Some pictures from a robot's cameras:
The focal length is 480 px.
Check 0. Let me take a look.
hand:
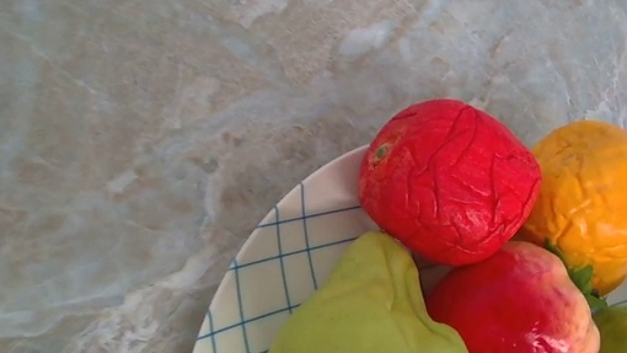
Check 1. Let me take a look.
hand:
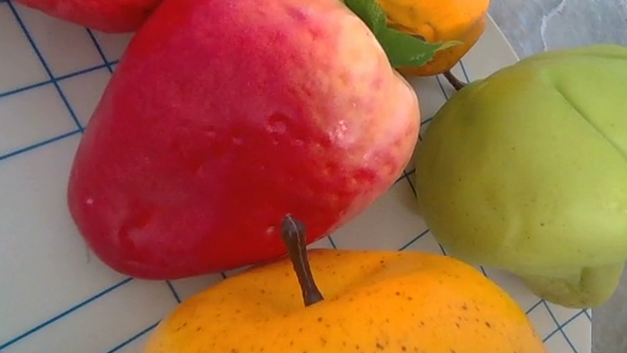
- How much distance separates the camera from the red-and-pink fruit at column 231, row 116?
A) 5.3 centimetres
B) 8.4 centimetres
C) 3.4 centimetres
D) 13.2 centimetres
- B) 8.4 centimetres
